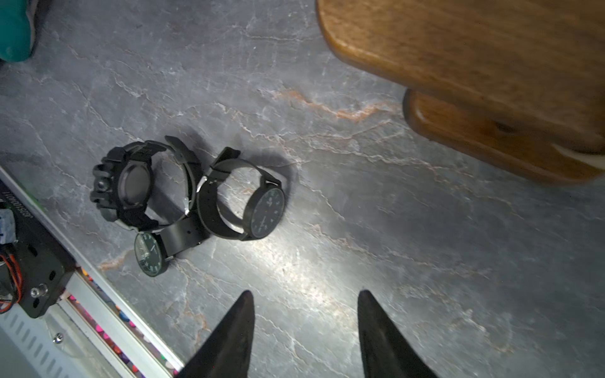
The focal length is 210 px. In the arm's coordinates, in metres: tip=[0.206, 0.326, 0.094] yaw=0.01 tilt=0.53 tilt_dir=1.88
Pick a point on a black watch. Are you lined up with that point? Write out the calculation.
Black watch: pixel (263, 211)
Spot straight below the gripper: (322, 254)
Gap right in the picture: about -0.040 m
Gap up in the picture: about 0.034 m
Picture right, in the arm's axes = (cos(yaw), sin(yaw)) = (cos(0.01), sin(0.01)) = (1.000, 0.010)
Picture up, in the arm's axes = (-sin(yaw), cos(yaw)) = (-0.010, 1.000)
Move = gap right * picture right + gap up * picture up = -0.040 * (1.000, 0.010) + 0.034 * (-0.010, 1.000) = (-0.040, 0.034) m
Target = tip + move = (0.206, 0.326) + (-0.040, 0.034) = (0.166, 0.360) m
Distance to move = sqrt((-0.040)^2 + 0.034^2) = 0.052 m
Lined up (within 0.02 m)? 0.052 >= 0.02, so no
